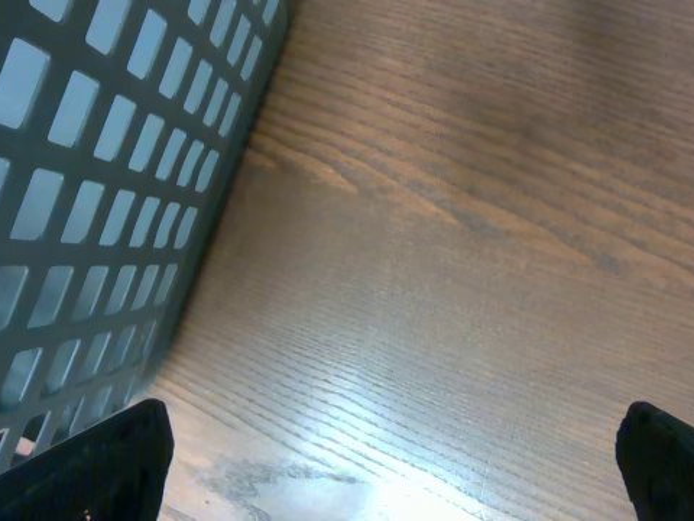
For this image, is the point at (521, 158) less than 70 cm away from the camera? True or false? True.
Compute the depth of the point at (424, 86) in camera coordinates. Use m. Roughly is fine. 0.32 m.
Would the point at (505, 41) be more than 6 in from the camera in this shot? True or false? True.
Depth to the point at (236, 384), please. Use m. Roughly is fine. 0.34 m.
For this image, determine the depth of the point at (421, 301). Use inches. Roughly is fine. 12 in.
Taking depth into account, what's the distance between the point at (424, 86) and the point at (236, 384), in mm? 245 mm.
